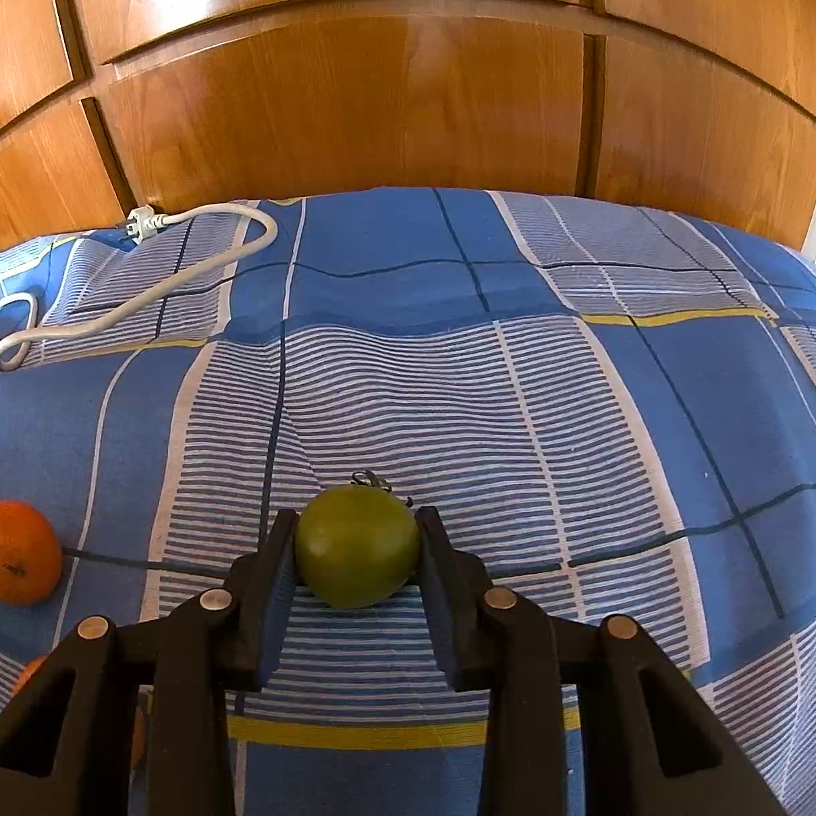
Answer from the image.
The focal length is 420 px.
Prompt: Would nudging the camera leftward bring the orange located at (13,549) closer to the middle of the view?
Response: yes

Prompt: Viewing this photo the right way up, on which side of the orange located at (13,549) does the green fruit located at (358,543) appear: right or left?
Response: right

